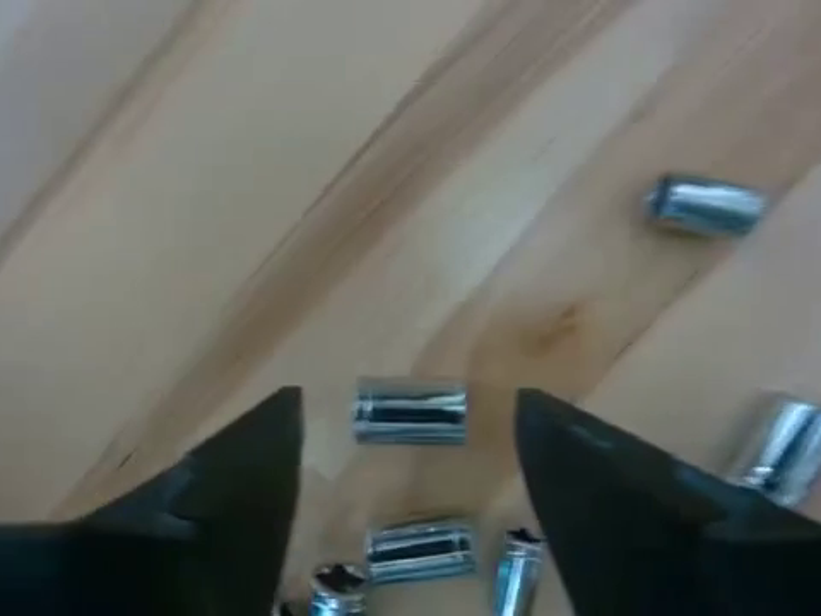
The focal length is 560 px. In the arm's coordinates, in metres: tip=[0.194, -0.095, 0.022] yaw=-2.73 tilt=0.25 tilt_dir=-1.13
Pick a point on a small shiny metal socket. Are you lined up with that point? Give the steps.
Small shiny metal socket: pixel (407, 409)
Where the gripper would land: (401, 374)
Error right in the image ≈ 0.001 m
Error up in the image ≈ -0.007 m
Image right, in the arm's axes = (cos(yaw), sin(yaw)) = (cos(-2.73), sin(-2.73)) = (-0.916, -0.400)
Image up, in the arm's axes = (-sin(yaw), cos(yaw)) = (0.400, -0.916)
Move = error right * image right + error up * image up = 0.001 * (-0.916, -0.400) + (-0.007) * (0.400, -0.916) = (-0.004, 0.006) m
New position = tip + move = (0.194, -0.095) + (-0.004, 0.006) = (0.190, -0.089) m
Length of the move = sqrt((-0.004)^2 + 0.006^2) = 0.007 m
Lined up (within 0.02 m)? 0.007 < 0.02, so yes
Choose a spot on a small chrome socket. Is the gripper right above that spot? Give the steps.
Small chrome socket: pixel (703, 206)
Where the gripper would land: (401, 374)
Error right in the image ≈ 0.069 m
Error up in the image ≈ 0.042 m
Image right, in the arm's axes = (cos(yaw), sin(yaw)) = (cos(-2.73), sin(-2.73)) = (-0.916, -0.400)
Image up, in the arm's axes = (-sin(yaw), cos(yaw)) = (0.400, -0.916)
Move = error right * image right + error up * image up = 0.069 * (-0.916, -0.400) + 0.042 * (0.400, -0.916) = (-0.046, -0.066) m
New position = tip + move = (0.194, -0.095) + (-0.046, -0.066) = (0.148, -0.161) m
Length of the move = sqrt((-0.046)^2 + (-0.066)^2) = 0.080 m
Lined up (within 0.02 m)? 0.080 >= 0.02, so no
